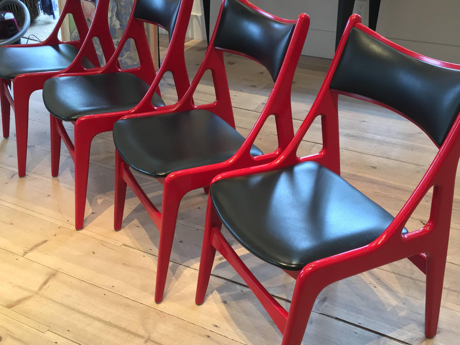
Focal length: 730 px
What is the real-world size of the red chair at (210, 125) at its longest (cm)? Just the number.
86
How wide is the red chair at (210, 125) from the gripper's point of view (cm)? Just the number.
43
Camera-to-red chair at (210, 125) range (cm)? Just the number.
234
